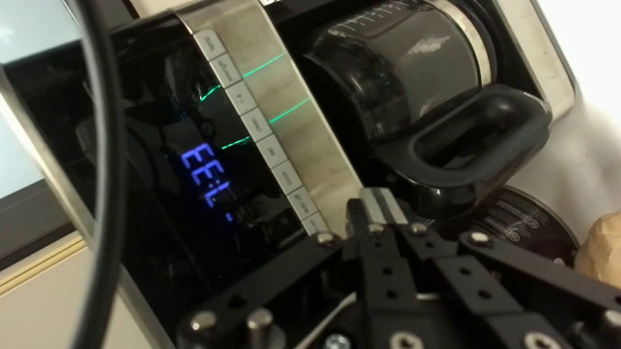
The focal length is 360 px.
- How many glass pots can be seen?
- Just one
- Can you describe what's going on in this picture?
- A black mechanical gripper reaches toward a coffee maker with a silver button panel and a glowing blue digital display. A glass pot with a black handle sits in the machine, and thin green light lines cross the front. A dark cable hangs in the foreground, and a dark round container and something tan are off to the right.
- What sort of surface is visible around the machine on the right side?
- It is a plain white or pale surface, like a countertop.
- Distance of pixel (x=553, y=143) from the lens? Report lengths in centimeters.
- Roughly 34.9 cm
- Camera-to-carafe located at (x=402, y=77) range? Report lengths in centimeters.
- Roughly 27.7 cm
